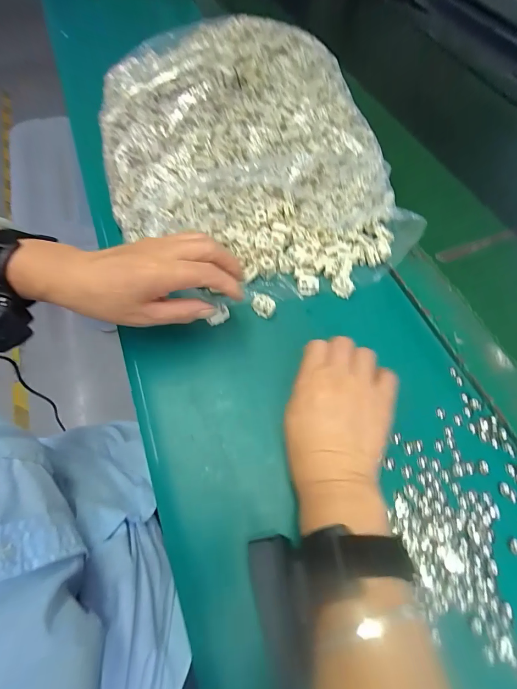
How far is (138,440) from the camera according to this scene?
446mm

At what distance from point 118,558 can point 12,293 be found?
25.8 cm

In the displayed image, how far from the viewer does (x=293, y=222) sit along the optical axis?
1.271 ft

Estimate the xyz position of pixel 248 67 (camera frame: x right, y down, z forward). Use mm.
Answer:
(-13, -362, 408)

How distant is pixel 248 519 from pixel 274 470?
4.1 cm

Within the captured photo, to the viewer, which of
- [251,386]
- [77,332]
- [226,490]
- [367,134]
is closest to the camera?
[226,490]

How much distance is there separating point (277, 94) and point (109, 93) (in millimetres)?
224

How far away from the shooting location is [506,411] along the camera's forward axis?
0.994 ft

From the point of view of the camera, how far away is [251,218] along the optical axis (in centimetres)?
38.1

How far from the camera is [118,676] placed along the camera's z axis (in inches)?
12.01

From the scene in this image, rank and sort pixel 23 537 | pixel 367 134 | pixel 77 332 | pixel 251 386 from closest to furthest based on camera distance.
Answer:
1. pixel 23 537
2. pixel 251 386
3. pixel 367 134
4. pixel 77 332

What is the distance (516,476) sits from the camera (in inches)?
11.25

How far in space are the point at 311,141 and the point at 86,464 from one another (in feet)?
1.54

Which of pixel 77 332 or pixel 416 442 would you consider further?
pixel 77 332

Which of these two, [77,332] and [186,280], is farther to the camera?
[77,332]

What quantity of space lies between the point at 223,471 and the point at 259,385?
8.2 cm

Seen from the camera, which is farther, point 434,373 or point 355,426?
point 434,373

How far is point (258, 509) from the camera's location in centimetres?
26.5

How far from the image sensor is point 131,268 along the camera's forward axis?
9.70 inches

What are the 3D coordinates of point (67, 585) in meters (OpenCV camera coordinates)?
(-0.123, 0.155, 0.225)

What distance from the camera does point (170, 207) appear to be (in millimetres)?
355

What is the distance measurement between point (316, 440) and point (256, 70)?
18.23 inches

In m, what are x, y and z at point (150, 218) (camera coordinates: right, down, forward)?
(-0.119, -0.140, 0.359)
